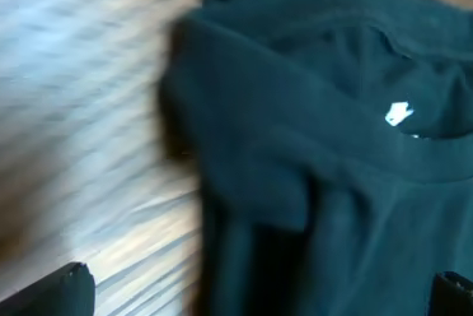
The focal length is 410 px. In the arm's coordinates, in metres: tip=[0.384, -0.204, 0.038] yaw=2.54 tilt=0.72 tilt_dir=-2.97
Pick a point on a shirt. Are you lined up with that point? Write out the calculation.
Shirt: pixel (365, 165)
Spot straight below the gripper: (180, 243)
Error right in the image ~ 0.062 m
Error up in the image ~ 0.027 m
Image right, in the arm's axes = (cos(yaw), sin(yaw)) = (cos(2.54), sin(2.54)) = (-0.824, 0.566)
Image up, in the arm's axes = (-sin(yaw), cos(yaw)) = (-0.566, -0.824)
Move = error right * image right + error up * image up = 0.062 * (-0.824, 0.566) + 0.027 * (-0.566, -0.824) = (-0.066, 0.013) m
New position = tip + move = (0.384, -0.204) + (-0.066, 0.013) = (0.318, -0.191) m
Length of the move = sqrt((-0.066)**2 + 0.013**2) = 0.067 m
Lined up (within 0.02 m)? 0.067 >= 0.02, so no
